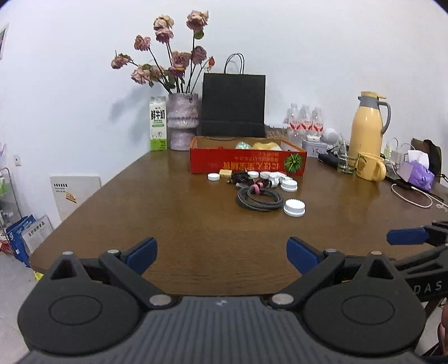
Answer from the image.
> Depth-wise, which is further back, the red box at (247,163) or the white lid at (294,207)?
The red box
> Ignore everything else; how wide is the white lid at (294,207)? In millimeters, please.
About 42mm
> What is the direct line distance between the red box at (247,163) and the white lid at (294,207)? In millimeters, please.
About 235mm
